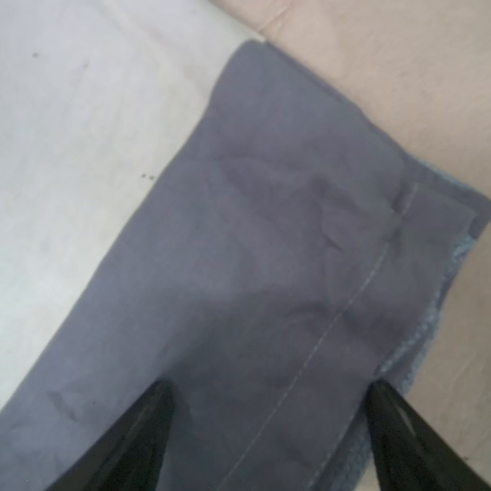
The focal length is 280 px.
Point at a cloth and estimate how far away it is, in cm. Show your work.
Position in the image: (268, 287)
Edges: (99, 264), (363, 445)
Size in the image = √((363 - 99)² + (445 - 264)²) = 320 px
Real size ≈ 11.5 cm
Distance from the camera = focal length · real size / size in the image = 280 · 11.5 / 320 = 10.1 cm
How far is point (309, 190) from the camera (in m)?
0.102
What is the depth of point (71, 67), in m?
0.103
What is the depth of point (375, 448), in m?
0.094
